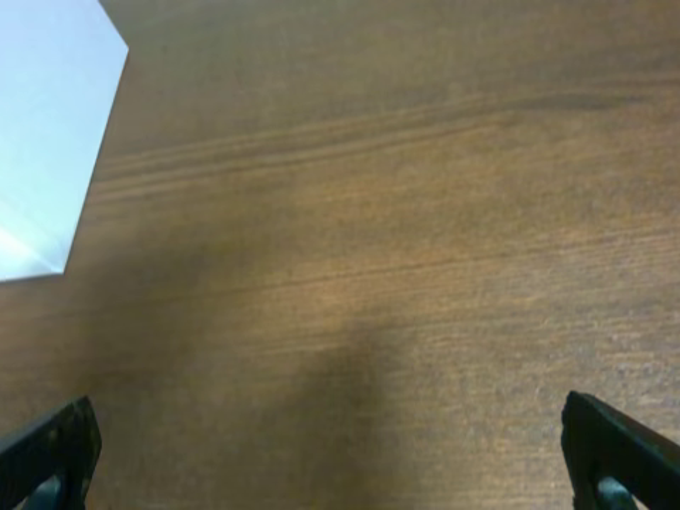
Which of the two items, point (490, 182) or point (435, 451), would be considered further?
point (490, 182)

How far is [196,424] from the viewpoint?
0.613 ft

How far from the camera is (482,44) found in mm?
270

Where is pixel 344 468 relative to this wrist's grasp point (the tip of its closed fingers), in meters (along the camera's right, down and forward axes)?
(0.006, 0.044, 0.075)

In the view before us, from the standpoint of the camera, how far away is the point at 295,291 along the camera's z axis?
0.21 m

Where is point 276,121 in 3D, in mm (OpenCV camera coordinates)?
(-37, -79, 268)

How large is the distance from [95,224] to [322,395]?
16.4cm

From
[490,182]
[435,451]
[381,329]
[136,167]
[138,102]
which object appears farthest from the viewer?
[138,102]

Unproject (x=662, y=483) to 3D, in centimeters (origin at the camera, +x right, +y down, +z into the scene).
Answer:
(4.7, 3.4, 7.0)

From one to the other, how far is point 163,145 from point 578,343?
0.794ft

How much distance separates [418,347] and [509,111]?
13.6 centimetres

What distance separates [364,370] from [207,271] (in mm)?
92

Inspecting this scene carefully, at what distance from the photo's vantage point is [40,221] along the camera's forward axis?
22.5 cm

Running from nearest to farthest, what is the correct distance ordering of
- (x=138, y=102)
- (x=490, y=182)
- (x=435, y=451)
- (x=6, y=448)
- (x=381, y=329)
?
(x=6, y=448) → (x=435, y=451) → (x=381, y=329) → (x=490, y=182) → (x=138, y=102)

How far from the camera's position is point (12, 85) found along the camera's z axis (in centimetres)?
21.3

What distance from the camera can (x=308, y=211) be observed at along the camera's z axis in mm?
231

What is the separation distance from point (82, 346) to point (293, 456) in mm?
118

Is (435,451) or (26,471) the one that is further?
(435,451)

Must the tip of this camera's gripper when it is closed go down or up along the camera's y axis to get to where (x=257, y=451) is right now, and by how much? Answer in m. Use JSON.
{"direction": "down", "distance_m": 0.042}

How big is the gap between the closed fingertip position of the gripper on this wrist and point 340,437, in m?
0.09

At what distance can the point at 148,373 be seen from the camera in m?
0.20

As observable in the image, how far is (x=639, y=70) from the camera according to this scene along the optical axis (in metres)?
0.24

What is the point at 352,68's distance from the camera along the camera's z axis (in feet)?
0.92

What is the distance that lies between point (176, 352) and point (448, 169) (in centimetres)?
15.6

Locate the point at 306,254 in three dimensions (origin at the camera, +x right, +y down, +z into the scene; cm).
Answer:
(-1.6, 0.0, 21.9)

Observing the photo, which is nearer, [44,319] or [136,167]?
[44,319]

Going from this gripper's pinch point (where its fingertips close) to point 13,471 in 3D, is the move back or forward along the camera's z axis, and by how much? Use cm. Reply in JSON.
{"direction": "back", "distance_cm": 2.6}
